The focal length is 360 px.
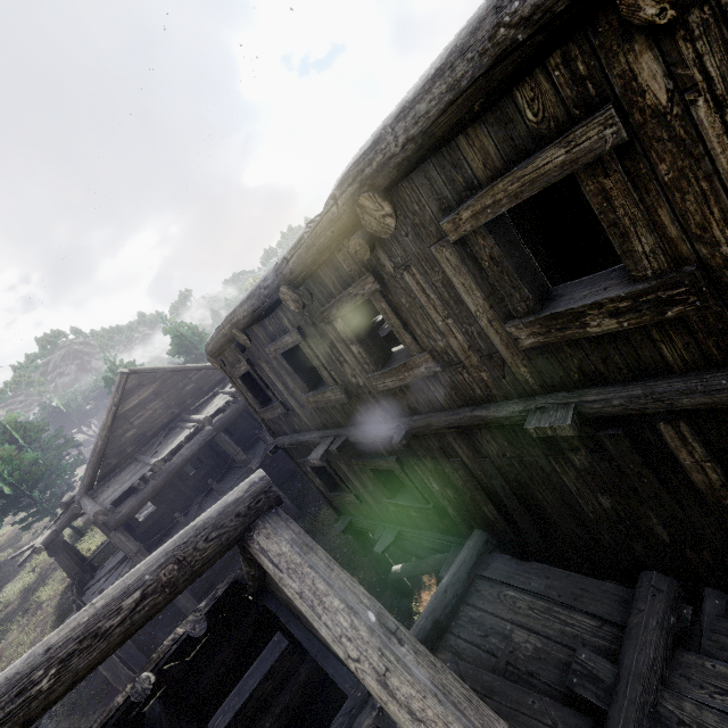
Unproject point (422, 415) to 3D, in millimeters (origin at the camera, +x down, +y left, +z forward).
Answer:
(723, -818, 5082)

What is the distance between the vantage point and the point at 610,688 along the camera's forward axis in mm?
3154

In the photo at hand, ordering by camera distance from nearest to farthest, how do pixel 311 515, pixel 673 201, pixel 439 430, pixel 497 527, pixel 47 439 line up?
pixel 673 201 → pixel 439 430 → pixel 497 527 → pixel 311 515 → pixel 47 439

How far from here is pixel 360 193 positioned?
3.44 metres

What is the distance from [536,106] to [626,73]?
1.57 ft

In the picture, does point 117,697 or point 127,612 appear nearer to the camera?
point 127,612

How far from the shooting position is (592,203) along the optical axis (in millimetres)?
2447

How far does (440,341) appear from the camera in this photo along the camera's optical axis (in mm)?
4082

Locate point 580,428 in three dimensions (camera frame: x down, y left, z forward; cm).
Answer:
(64, -216, 364)

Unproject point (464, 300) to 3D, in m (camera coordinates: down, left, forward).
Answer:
(-0.62, -0.98, 3.56)

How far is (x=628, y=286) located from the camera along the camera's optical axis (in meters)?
2.63

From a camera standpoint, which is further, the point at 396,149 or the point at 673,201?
the point at 396,149

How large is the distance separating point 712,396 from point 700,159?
5.42ft

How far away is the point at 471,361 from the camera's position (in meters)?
3.98

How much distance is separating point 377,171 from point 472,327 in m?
1.72

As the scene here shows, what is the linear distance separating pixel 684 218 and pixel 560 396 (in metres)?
1.77

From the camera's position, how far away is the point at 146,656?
1343cm

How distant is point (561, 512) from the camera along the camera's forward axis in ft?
14.9

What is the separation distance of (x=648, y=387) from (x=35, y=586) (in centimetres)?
3467

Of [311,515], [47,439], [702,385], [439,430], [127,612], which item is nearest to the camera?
[702,385]

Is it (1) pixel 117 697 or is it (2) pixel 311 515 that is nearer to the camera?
(1) pixel 117 697

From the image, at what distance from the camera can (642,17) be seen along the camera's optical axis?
6.02ft

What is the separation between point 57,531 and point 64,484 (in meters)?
25.2
